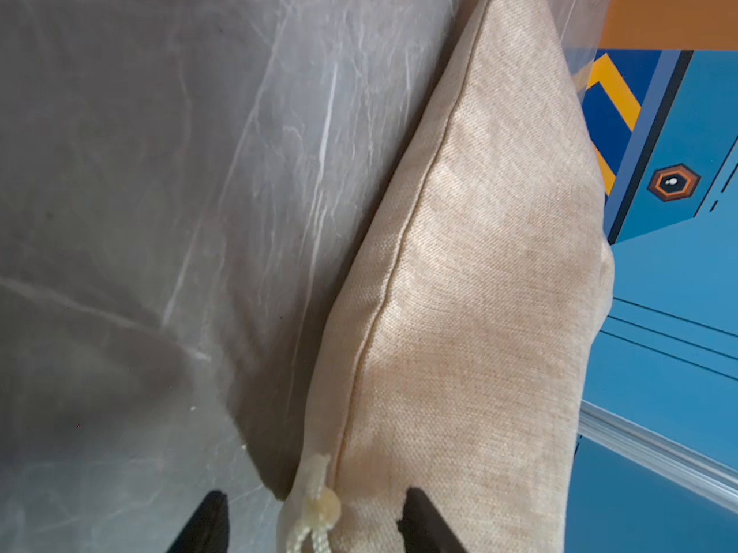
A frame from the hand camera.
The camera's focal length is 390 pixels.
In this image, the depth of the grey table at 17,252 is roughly 6.2 centimeters.
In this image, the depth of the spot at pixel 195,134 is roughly 8.5 centimeters.
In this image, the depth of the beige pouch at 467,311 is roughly 15.1 centimeters.
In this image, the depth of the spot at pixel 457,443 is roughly 12.2 centimeters.
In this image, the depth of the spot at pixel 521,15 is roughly 17.3 centimeters.
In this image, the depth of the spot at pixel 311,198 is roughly 12.7 centimeters.
